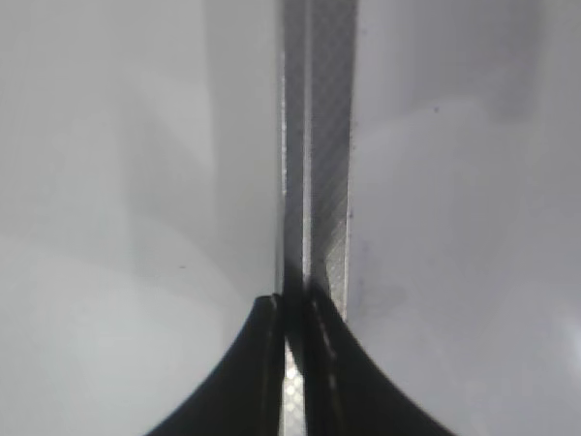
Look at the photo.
pixel (452, 321) distance from viewpoint ... 0.134m
pixel (352, 118) distance from lens ... 0.112m
viewer distance to pixel (26, 156) ... 0.111m
